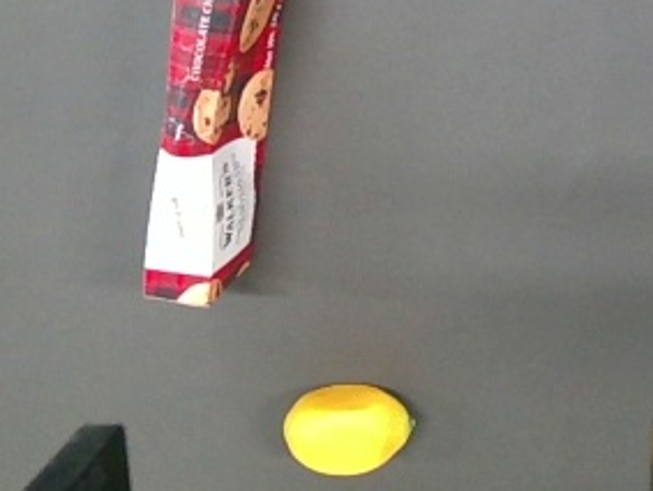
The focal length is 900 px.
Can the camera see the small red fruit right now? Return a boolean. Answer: false
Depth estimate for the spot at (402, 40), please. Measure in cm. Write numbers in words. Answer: fifty-four centimetres
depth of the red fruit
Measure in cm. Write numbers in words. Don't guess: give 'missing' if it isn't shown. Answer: missing
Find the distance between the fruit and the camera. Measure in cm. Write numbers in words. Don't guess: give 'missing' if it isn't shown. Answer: fifty-nine centimetres
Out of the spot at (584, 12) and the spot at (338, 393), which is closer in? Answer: the spot at (584, 12)
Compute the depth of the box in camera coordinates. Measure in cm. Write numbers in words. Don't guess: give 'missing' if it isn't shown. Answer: fifty centimetres
